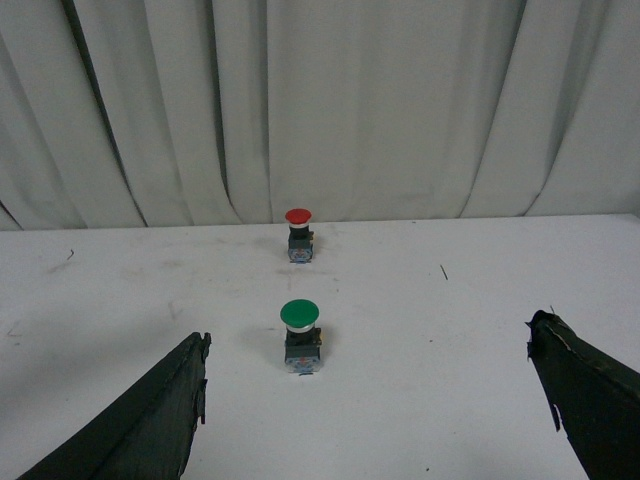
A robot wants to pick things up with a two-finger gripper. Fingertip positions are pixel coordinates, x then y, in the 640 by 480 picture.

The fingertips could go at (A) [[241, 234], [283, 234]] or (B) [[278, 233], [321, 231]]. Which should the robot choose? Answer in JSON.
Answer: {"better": "B", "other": "finger_hits_object"}

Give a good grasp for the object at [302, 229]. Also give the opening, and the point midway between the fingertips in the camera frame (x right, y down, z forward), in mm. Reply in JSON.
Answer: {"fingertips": [[280, 233], [319, 233]], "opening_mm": 58, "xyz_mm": [-32, -17, 587]}

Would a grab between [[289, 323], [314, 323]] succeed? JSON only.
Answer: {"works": false, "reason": "too_narrow"}

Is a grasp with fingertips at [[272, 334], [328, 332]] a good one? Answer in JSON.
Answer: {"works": true}

